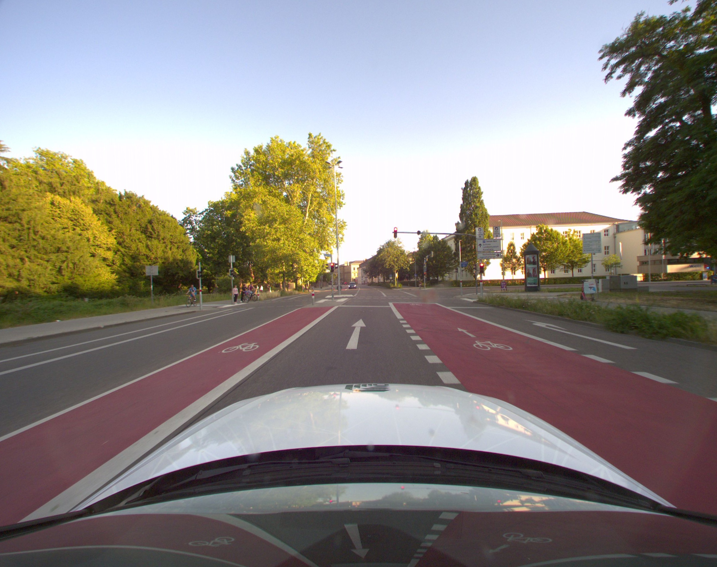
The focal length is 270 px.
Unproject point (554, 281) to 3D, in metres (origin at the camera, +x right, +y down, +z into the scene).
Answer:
(34.02, -0.01, 47.85)

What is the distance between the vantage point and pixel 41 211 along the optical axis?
2917cm

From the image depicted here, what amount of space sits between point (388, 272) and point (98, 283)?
5554cm

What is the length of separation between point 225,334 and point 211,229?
52216 millimetres

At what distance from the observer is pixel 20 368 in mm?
5767

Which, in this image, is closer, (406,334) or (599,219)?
(406,334)

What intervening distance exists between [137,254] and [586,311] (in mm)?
47943

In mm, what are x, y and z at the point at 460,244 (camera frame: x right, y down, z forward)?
(19498, -7524, 54017)

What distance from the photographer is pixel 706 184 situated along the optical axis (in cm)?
1118

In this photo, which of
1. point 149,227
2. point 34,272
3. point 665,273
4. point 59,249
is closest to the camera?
point 34,272

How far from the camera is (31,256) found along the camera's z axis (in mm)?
26116

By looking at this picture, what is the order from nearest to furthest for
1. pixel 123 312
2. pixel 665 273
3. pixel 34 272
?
pixel 123 312
pixel 34 272
pixel 665 273

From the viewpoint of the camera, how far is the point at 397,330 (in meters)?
8.51

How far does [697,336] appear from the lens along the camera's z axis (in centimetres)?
637

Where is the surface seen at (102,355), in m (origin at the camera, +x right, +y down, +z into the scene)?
(-6.45, 1.80, 6.62)

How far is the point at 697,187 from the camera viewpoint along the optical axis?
11494 mm

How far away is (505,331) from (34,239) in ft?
134

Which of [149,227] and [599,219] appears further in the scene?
[599,219]

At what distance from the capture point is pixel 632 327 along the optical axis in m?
7.82

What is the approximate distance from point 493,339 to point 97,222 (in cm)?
4634

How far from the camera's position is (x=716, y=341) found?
6.06m

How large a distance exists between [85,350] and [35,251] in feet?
104

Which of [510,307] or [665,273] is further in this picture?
[665,273]
